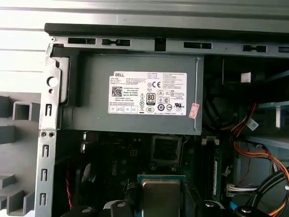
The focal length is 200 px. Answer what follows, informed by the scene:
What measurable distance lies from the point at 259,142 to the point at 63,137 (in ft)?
0.849

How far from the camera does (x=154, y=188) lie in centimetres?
14.8

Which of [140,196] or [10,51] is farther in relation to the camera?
[10,51]

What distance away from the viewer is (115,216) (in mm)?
93

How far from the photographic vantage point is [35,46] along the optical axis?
0.369 meters

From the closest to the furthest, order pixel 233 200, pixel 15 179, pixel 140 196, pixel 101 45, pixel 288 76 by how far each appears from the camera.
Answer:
pixel 140 196 < pixel 101 45 < pixel 288 76 < pixel 233 200 < pixel 15 179

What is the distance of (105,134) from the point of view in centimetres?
33.7

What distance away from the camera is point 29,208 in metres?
0.319

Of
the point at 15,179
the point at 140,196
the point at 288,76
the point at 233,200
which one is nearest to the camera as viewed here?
the point at 140,196

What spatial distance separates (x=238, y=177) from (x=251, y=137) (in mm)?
83

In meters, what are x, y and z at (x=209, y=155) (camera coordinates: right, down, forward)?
(0.109, 0.079, 0.322)

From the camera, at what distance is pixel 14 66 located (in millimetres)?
369

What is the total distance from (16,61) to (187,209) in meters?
0.391

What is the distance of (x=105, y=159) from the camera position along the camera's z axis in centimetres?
33.6

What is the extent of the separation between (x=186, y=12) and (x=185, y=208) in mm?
339

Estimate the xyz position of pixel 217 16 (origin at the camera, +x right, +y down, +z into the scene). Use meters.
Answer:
(0.135, -0.169, 0.359)

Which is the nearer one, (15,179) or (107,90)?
(107,90)

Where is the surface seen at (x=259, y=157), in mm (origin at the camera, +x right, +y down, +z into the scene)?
(172, 74, 285)

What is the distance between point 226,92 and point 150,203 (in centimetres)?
26.3

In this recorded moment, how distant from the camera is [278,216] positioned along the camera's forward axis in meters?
0.258

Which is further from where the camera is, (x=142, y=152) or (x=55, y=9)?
(x=55, y=9)

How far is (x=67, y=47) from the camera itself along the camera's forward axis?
0.626ft

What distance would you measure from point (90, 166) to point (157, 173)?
0.388 feet
